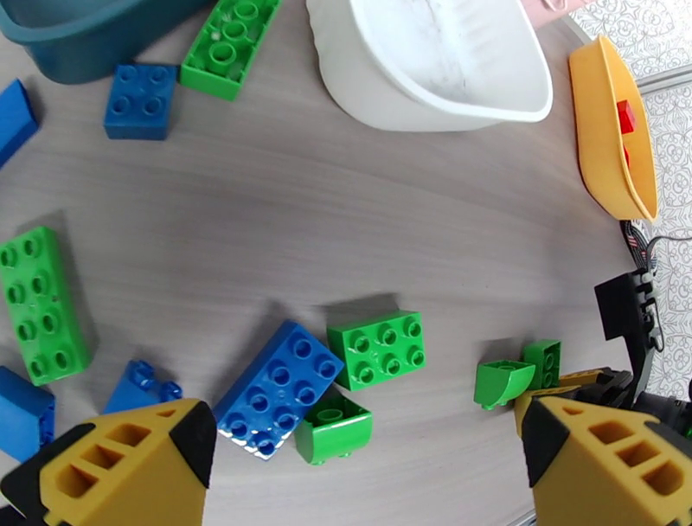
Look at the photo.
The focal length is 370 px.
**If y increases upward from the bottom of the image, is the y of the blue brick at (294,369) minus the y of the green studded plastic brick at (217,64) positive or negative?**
Negative

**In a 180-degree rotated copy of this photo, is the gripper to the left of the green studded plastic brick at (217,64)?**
Yes

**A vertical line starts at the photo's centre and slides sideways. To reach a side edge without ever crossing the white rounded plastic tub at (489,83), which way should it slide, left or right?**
Left

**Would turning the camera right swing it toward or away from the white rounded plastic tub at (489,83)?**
Toward

